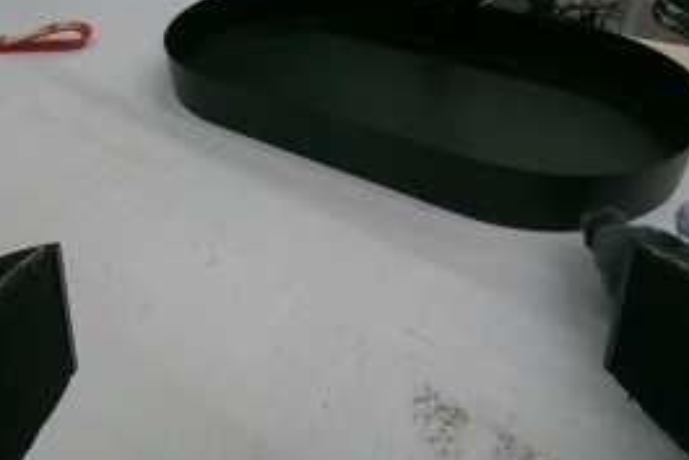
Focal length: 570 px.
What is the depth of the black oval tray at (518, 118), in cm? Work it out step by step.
Actual size ≈ 28.1 cm
Opposite edges: (164, 42), (686, 158)
Size in the image = √((686 - 164)² + (158 - 42)²) = 535 px
Distance from the camera = focal length × actual size / size in the image = 570 × 28.1 / 535 = 29.9 cm
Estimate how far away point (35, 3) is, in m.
0.488
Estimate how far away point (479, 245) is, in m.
0.234
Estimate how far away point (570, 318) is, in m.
0.204
